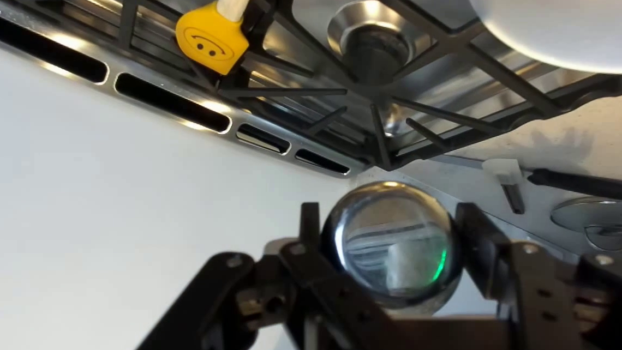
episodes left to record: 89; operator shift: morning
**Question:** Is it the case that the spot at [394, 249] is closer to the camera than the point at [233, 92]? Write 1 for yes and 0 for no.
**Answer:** 1

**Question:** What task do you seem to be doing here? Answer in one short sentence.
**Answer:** I seem to be handling a shiny, rounded metallic object near a dish rack or stove grate.

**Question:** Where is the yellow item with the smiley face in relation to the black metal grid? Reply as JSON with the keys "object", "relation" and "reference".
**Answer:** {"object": "yellow item with a smiley face", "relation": "on", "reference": "black metal grid"}

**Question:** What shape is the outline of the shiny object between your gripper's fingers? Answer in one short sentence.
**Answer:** Its outline is round.

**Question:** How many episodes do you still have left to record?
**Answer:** 89 episodes

